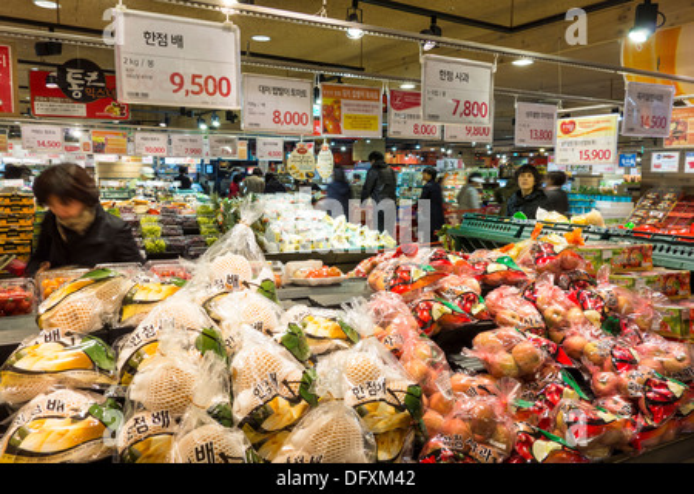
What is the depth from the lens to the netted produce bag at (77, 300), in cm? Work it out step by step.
Edge pixels: (38, 325), (130, 280)
True span parallel to the image plane: about 30.9 cm
Span in the image = sqrt((130 - 38)^2 + (325 - 280)^2) = 102 px
Focal length: about 480 px
Distance = focal length * true span / span in the image = 480 * 30.9 / 102 = 145.4 cm
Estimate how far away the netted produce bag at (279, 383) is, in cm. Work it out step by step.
Edge pixels: (258, 330), (267, 459)
True span parallel to the image plane: about 28.8 cm
Span in the image = sqrt((267 - 258)^2 + (459 - 330)^2) = 129 px
Distance = focal length * true span / span in the image = 480 * 28.8 / 129 = 107.2 cm
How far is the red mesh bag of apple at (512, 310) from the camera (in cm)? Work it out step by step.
Edge pixels: (497, 287), (543, 335)
True span parallel to the image plane: about 25.1 cm
Span in the image = sqrt((543 - 497)^2 + (335 - 287)^2) = 66 px
Distance = focal length * true span / span in the image = 480 * 25.1 / 66 = 182.5 cm
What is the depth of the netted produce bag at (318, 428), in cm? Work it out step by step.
Edge pixels: (271, 460), (374, 460)
True span parallel to the image plane: about 21.8 cm
Span in the image = 374 - 271 = 103 px
Distance = focal length * true span / span in the image = 480 * 21.8 / 103 = 101.6 cm
